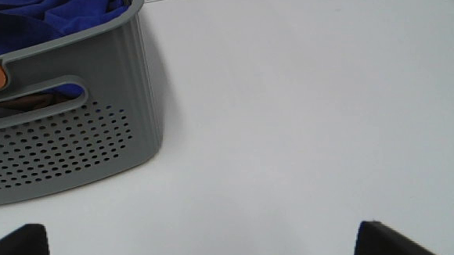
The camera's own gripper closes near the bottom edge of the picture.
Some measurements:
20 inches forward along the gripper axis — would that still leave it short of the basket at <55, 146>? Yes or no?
no

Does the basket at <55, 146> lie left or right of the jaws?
left

